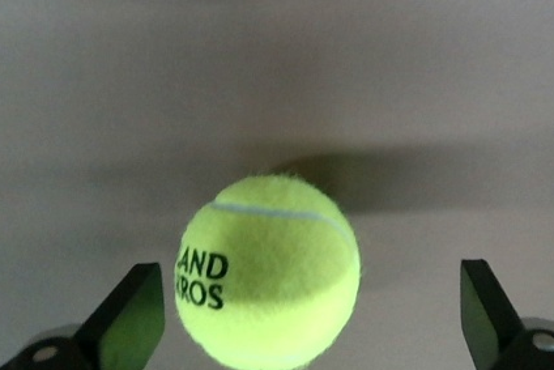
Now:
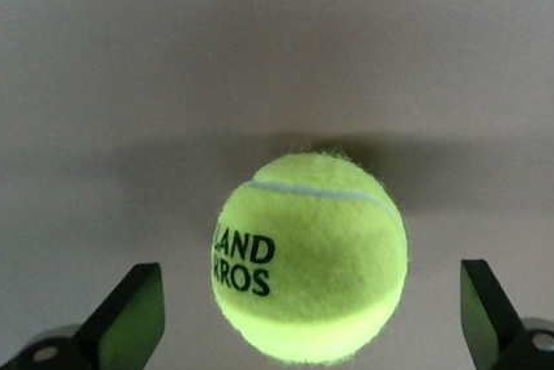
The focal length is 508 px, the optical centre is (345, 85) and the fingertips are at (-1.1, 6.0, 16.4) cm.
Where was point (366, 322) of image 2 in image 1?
[316, 333]
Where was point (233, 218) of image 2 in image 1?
[193, 238]
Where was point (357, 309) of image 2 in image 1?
[305, 321]
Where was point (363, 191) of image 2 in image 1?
[314, 210]
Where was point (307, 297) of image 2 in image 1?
[257, 310]
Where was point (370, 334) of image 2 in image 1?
[322, 345]
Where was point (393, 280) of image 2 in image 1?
[342, 293]
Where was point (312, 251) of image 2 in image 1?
[262, 267]
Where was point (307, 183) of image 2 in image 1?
[260, 204]
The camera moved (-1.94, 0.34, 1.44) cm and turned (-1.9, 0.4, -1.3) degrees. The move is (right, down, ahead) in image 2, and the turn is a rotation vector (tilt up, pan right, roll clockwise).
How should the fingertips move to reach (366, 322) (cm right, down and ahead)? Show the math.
In image 1: (316, 333)
Lens distortion: small
Corrected for the turn = (316, 333) rotated by (1.9, -0.4, 1.3) degrees = (308, 312)
Shift in x = 308 − 366 = -58 px
Pixels from centre = 308 − 345 = -37 px
Depth = (focal length × move right − pixels from centre × move ahead) / shift = (508 × (-1.94) − (-37) × 1.44) / (-58) = (-985.52 − (-53.28)) / (-58) = -932.24 / (-58) = 16.1 cm
Right of the camera = (x − centre x) × depth / focal length = (366 − 345) × 16.1 / 508 = 0.7 cm
Down from the camera = (y − centre y) × depth / focal length = (322 − 85) × 16.1 / 508 = 7.5 cm
From the fingertips = (right, down, depth) − fingertips = (0.7, 7.5, 16.1) − (-1.1, 6.0, 16.4) = (1.8, 1.5, -0.3) cm
Would the fingertips close on that exact spot? maybe
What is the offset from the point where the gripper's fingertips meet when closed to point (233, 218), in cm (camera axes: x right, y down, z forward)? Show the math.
In image 1: (193, 238)
Lens distortion: small
Corrected for the turn = (193, 238) rotated by (1.9, -0.4, 1.3) degrees = (187, 217)
Shift in x = 187 − 233 = -46 px
Pixels from centre = 187 − 345 = -158 px
Depth = (focal length × move right − pixels from centre × move ahead) / shift = (508 × (-1.94) − (-158) × 1.44) / (-46) = (-985.52 − (-227.52)) / (-46) = -758 / (-46) = 16.5 cm
Right of the camera = (x − centre x) × depth / focal length = (233 − 345) × 16.5 / 508 = -3.6 cm
Down from the camera = (y − centre y) × depth / focal length = (218 − 85) × 16.5 / 508 = 4.3 cm
From the fingertips = (right, down, depth) − fingertips = (-3.6, 4.3, 16.5) − (-1.1, 6.0, 16.4) = (-2.5, -1.7, 0.1) cm
Would the fingertips close on that exact spot? maybe
